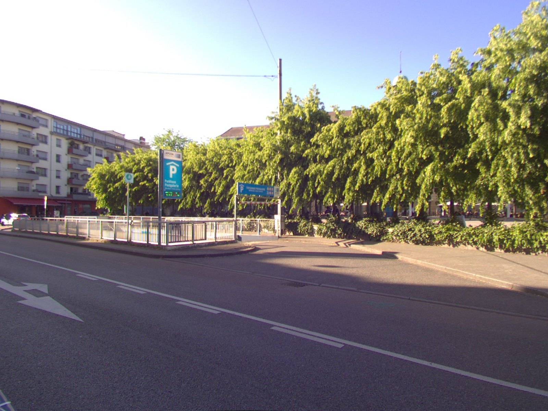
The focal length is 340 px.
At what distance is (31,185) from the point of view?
53845 millimetres

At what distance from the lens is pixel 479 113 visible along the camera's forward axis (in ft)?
38.8

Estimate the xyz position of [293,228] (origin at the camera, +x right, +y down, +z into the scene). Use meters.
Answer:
(1.15, 1.41, 21.09)

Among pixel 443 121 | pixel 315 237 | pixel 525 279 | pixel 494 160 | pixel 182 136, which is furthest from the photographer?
pixel 182 136

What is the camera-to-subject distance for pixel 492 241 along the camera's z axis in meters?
12.8

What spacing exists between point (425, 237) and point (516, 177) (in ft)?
13.0

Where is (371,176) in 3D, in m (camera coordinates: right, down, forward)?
(4.42, -1.27, 16.05)

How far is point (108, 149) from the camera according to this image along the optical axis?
7098 cm

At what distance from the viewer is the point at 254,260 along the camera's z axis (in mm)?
11558

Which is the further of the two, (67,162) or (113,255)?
(67,162)

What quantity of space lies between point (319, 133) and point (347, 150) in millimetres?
1843

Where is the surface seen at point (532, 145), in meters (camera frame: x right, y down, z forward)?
(7.71, -1.76, 10.88)

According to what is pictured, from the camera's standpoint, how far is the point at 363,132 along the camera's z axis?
52.6ft

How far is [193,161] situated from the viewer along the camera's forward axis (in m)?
28.5

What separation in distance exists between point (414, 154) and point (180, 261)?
32.9ft

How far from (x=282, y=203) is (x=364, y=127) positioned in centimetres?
666

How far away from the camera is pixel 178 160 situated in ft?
47.5

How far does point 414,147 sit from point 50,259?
1417 centimetres

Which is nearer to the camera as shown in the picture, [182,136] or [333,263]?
[333,263]

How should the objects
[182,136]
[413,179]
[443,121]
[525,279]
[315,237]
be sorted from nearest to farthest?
[525,279]
[443,121]
[413,179]
[315,237]
[182,136]

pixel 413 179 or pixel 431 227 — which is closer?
pixel 431 227

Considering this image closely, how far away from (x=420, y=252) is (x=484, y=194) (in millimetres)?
2881

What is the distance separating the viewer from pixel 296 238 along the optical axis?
1972 cm
